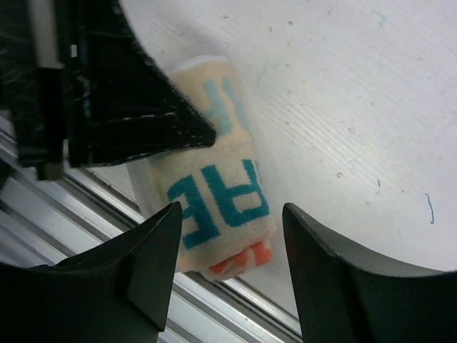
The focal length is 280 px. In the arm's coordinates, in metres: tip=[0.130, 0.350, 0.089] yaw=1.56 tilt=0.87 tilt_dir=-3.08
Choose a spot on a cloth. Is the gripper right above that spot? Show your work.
Cloth: at (229, 224)
Spot straight below the gripper: (236, 203)
Error right in the picture ~ -0.004 m
Error up in the picture ~ -0.013 m
Picture right, in the arm's axes = (cos(yaw), sin(yaw)) = (cos(1.56), sin(1.56)) = (0.011, 1.000)
Picture up, in the arm's axes = (-sin(yaw), cos(yaw)) = (-1.000, 0.011)
Move = error right * picture right + error up * picture up = -0.004 * (0.011, 1.000) + (-0.013) * (-1.000, 0.011) = (0.013, -0.004) m
Target = tip + move = (0.130, 0.350) + (0.013, -0.004) = (0.143, 0.346) m
Length of the move = sqrt(0.013**2 + (-0.004)**2) = 0.014 m
Lined up (within 0.02 m)? 0.014 < 0.02, so yes
